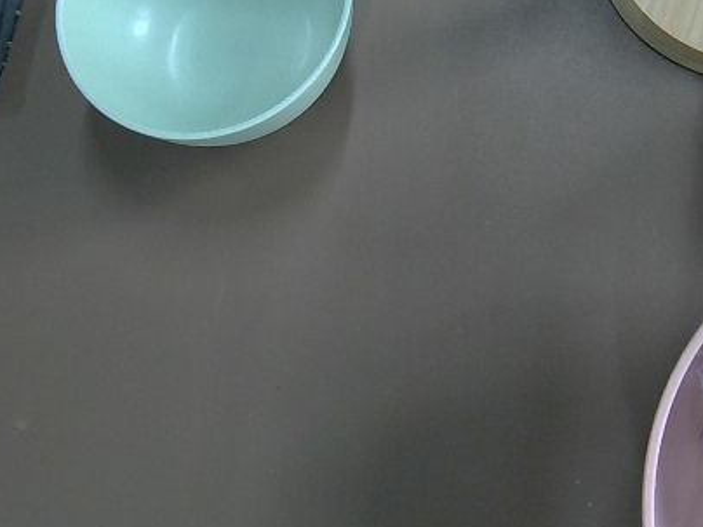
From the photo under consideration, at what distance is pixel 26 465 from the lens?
15.58 inches

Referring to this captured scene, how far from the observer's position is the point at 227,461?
1.237 feet

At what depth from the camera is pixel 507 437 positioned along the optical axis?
35.4cm

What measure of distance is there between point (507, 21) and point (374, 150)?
91 millimetres

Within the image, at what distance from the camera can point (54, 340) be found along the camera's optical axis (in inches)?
15.91

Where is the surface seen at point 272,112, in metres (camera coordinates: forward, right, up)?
(0.337, -0.033, 0.063)

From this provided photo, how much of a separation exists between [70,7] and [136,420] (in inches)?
7.51

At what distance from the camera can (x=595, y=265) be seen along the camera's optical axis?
0.358 m

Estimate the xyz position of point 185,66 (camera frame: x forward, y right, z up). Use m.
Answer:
(0.404, -0.082, 0.097)

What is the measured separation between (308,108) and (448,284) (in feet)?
0.368

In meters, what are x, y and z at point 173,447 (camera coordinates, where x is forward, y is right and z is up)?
(0.383, -0.081, -0.084)

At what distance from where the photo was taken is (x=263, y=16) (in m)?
0.402

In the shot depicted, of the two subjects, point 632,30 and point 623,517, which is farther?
point 632,30

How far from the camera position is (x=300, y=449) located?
1.219 ft

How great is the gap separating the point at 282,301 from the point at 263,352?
2.5cm

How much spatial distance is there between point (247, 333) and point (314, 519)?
0.089 meters

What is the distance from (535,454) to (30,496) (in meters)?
0.233

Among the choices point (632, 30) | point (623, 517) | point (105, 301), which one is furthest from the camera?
point (105, 301)

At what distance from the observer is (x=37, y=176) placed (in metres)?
0.422

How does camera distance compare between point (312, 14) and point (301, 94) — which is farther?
point (312, 14)

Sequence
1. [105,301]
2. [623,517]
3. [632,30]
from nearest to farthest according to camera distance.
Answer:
1. [623,517]
2. [632,30]
3. [105,301]

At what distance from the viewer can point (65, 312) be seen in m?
0.406

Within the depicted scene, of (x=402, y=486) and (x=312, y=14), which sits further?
(x=312, y=14)
